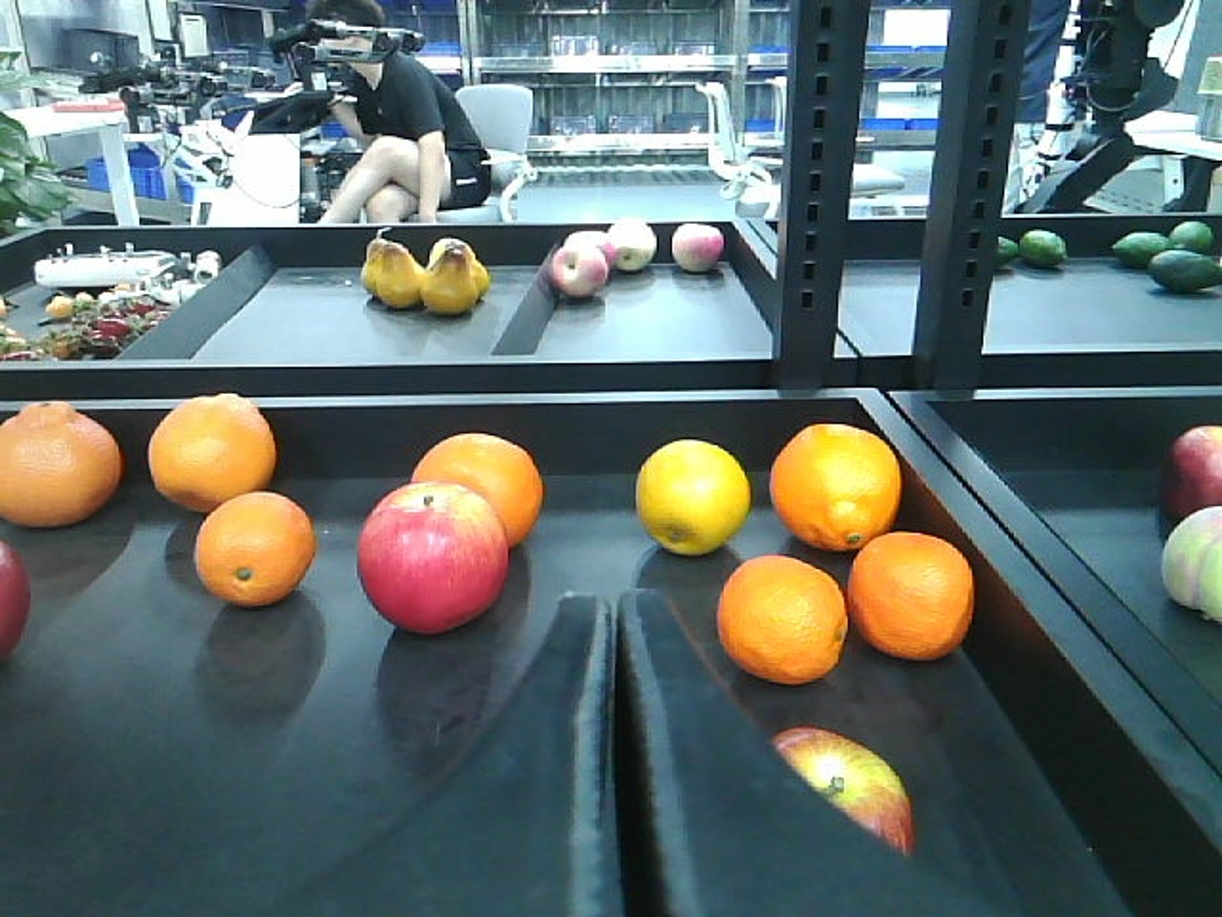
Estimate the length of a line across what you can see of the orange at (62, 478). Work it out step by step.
True size ≈ 9.6 cm
Edges: (62, 402), (62, 524)
Size in the image = 524 − 402 = 122 px
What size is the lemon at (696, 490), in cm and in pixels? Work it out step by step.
True size ≈ 8.3 cm
Edges: (652, 535), (733, 454)
Size in the image = √((733 − 652)² + (535 − 454)²) = 115 px
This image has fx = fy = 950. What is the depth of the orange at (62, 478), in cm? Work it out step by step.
Distance = focal length × true size ÷ size in the image = 950 × 9.6 ÷ 122 = 74.8 cm
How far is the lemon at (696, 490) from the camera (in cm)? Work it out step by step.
Distance = focal length × true size ÷ size in the image = 950 × 8.3 ÷ 115 = 68.6 cm
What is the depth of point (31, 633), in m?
0.628
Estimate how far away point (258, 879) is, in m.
0.440
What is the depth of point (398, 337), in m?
1.211
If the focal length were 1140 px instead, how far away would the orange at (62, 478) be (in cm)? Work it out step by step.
Distance = focal length × true size ÷ size in the image = 1140 × 9.6 ÷ 122 = 89.7 cm
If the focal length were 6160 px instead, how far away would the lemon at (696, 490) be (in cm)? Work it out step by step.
Distance = focal length × true size ÷ size in the image = 6160 × 8.3 ÷ 115 = 444.6 cm
